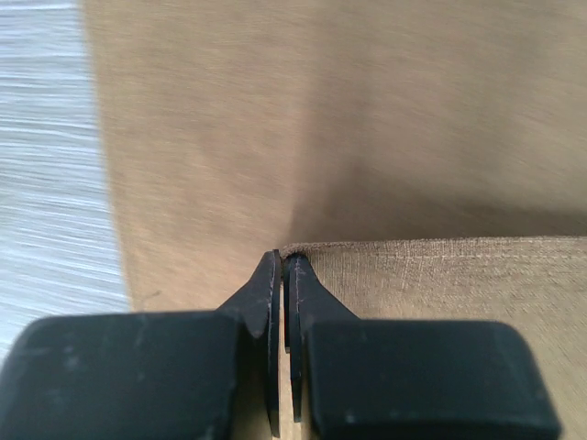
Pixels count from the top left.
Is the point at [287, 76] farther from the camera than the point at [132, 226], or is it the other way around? Of the pair the point at [287, 76] and the point at [132, 226], the one farther out is the point at [132, 226].
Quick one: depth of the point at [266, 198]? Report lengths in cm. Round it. The range from the camera to the point at [266, 198] is 19 cm.
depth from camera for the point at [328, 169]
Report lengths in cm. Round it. The camera sees the point at [328, 169] at a depth of 17 cm.
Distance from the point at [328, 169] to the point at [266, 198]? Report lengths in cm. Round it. The Euclidean distance from the point at [266, 198] to the point at [328, 169] measures 4 cm.
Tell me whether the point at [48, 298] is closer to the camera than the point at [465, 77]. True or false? false
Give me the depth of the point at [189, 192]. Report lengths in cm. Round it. The camera's distance to the point at [189, 192] comes out to 20 cm.
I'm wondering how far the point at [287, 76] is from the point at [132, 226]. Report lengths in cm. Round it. The estimated distance from the point at [287, 76] to the point at [132, 226] is 13 cm.
